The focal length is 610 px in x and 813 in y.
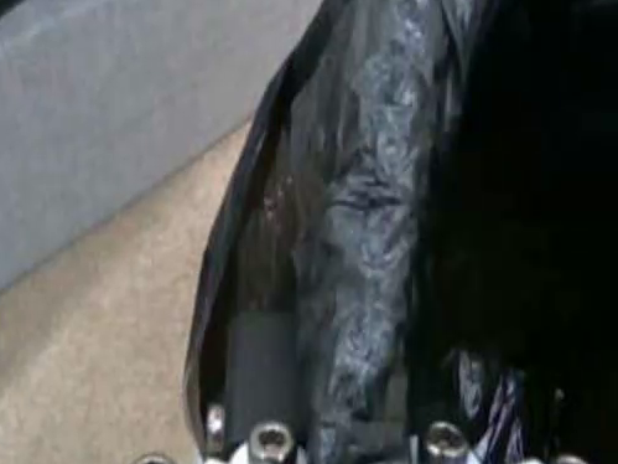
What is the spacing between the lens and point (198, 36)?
525 millimetres

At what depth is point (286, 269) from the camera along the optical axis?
0.386ft

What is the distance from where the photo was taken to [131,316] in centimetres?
51.1

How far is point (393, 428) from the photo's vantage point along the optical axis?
3.48 inches

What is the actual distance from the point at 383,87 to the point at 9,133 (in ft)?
1.286

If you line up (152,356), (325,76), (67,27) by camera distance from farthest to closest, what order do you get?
(152,356) > (67,27) > (325,76)

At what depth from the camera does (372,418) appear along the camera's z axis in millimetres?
88

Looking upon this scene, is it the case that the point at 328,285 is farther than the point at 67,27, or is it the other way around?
the point at 67,27

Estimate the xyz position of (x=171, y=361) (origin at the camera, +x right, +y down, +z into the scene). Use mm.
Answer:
(-116, 82, 497)

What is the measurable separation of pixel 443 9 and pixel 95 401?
425 millimetres

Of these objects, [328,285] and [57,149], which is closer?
[328,285]

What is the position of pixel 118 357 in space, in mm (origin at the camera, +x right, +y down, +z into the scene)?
(-159, 79, 490)

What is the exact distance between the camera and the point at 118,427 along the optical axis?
461 mm

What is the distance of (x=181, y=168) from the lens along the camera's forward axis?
1.956 ft

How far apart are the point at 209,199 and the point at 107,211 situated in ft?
0.323

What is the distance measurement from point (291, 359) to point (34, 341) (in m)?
0.447

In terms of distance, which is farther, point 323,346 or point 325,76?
point 325,76

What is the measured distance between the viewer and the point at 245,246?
132mm

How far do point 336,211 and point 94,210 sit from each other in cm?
47.5

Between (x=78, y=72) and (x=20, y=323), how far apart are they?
0.554ft

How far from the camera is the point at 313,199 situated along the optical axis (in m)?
0.109

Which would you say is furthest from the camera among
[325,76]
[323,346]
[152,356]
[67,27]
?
[152,356]

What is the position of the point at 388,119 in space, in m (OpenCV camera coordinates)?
(0.013, -0.014, 0.107)
